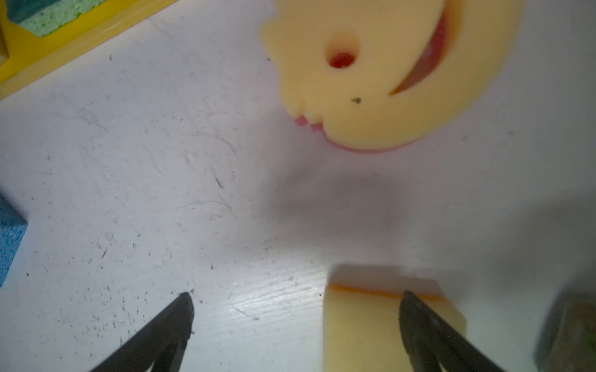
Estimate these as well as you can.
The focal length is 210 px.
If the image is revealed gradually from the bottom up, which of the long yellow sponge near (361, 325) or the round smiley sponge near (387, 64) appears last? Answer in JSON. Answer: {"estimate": "the round smiley sponge"}
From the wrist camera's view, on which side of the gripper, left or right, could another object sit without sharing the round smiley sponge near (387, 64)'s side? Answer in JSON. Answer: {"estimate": "left"}
